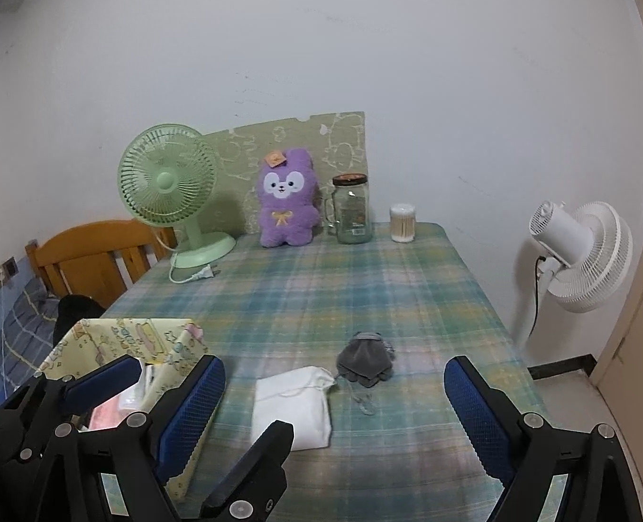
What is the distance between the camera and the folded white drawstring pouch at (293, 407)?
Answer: Around 23.9cm.
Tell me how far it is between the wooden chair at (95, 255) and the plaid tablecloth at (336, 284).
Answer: Around 90.6cm.
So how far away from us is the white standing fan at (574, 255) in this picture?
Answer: Roughly 48.2cm from the viewpoint.
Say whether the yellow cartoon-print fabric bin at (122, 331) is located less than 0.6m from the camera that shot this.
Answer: Yes.
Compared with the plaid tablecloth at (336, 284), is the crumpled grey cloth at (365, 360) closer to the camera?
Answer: Yes.
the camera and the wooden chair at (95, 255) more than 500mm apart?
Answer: Yes.
